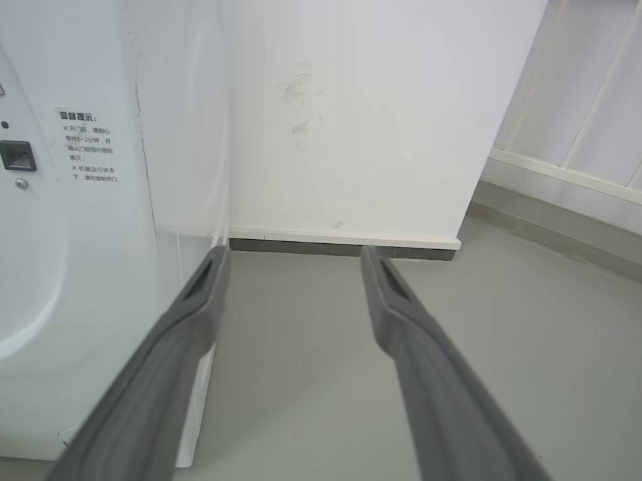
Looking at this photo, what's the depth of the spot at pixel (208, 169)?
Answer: 47.9 centimeters.
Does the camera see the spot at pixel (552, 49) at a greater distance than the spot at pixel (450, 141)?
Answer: Yep.
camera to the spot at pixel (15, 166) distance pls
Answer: Roughly 22.2 centimeters from the viewpoint.
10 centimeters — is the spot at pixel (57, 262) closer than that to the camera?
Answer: Nope.
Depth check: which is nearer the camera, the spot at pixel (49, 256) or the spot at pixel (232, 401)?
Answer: Should be the spot at pixel (49, 256).
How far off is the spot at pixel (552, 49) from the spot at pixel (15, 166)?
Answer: It's about 162.9 centimeters.
